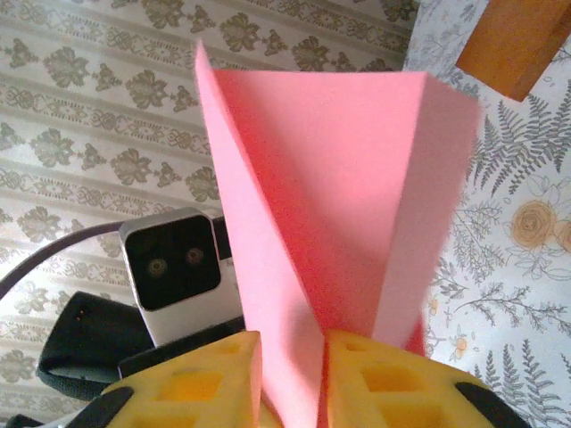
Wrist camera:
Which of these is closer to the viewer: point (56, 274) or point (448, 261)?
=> point (448, 261)
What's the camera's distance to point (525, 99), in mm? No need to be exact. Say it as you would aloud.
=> three hundred twenty millimetres
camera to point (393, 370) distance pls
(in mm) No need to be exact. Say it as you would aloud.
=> seventy-one millimetres
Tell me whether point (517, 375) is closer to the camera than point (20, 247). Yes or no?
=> yes
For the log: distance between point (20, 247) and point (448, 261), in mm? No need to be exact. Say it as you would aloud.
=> six hundred ninety-six millimetres
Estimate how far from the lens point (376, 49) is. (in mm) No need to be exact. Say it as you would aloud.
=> six hundred sixty-five millimetres
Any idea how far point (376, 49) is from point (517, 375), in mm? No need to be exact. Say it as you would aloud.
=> five hundred ninety-four millimetres
